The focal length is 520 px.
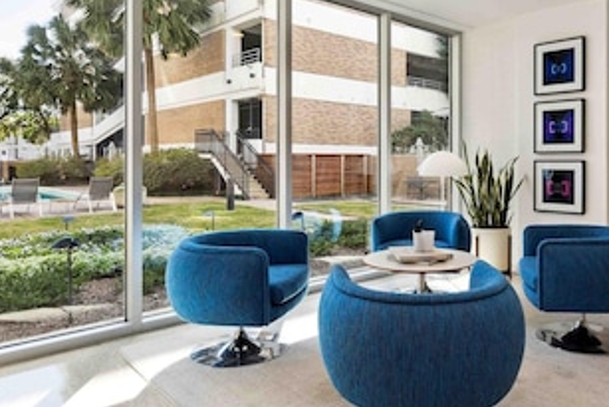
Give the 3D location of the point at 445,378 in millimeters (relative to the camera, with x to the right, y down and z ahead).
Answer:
(533, 638, 1915)

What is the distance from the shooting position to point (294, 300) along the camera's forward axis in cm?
343

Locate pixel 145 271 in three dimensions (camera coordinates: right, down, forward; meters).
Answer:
(-1.09, 0.47, 4.12)

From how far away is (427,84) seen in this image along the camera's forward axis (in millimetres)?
5928

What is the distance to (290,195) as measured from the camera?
479 cm

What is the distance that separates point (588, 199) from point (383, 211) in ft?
6.95

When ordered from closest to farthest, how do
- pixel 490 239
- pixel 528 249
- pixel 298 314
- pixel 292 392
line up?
pixel 292 392, pixel 528 249, pixel 298 314, pixel 490 239

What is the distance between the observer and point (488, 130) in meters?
5.91

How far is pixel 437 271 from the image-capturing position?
9.84 feet

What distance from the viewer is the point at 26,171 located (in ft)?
12.1

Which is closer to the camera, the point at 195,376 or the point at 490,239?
the point at 195,376

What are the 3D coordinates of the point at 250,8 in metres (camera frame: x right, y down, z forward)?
(-0.41, -1.67, 4.50)

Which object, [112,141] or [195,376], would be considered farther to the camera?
[112,141]

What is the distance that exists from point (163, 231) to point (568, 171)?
3.86 metres

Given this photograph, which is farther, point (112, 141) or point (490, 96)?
point (490, 96)

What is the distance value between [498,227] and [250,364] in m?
3.28

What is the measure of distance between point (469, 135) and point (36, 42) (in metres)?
4.47

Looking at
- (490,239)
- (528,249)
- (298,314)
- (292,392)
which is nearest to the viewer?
(292,392)

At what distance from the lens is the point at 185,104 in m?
4.17

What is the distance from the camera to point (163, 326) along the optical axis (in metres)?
4.17

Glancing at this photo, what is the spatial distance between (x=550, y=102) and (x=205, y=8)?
3499 mm

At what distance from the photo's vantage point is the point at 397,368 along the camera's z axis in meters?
1.95

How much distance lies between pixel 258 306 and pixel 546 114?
3775 mm
